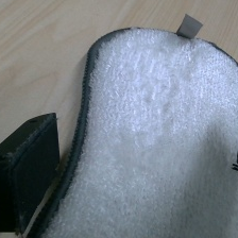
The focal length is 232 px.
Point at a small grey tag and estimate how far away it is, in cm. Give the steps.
Position in the image: (190, 25)
Opposite edges: (180, 23), (198, 32)
Apparent size = √((198 − 180)² + (32 − 23)²) = 20 px
True size ≈ 1.2 cm
Depth = focal length × true size / apparent size = 232 × 1.2 / 20 = 13.9 cm
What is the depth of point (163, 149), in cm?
9.8
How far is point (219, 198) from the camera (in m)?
0.093
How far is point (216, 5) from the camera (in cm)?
17.7
